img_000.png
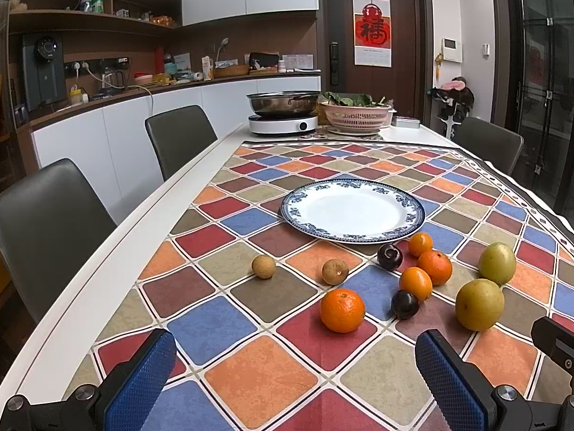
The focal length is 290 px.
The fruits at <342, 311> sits 23.5 centimetres from the camera.
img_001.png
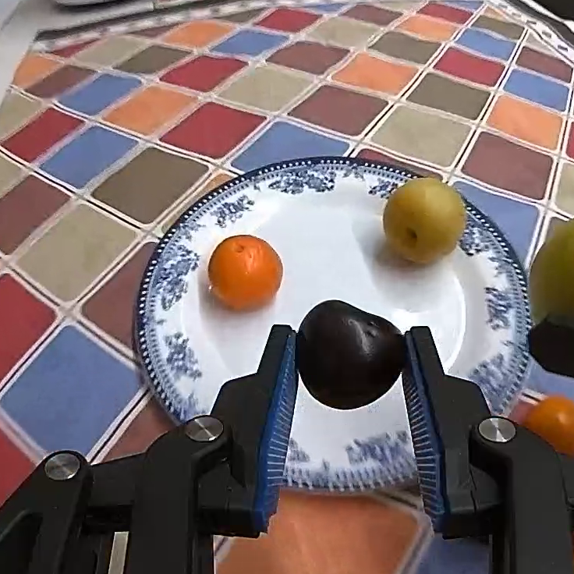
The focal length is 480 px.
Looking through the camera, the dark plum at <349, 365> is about 10.9 centimetres away.
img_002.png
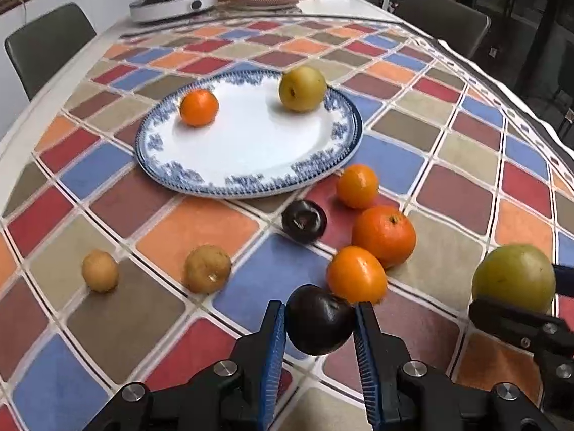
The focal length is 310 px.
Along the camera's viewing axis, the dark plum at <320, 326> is 10.9 centimetres out.
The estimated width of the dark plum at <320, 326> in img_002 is 2.7 centimetres.
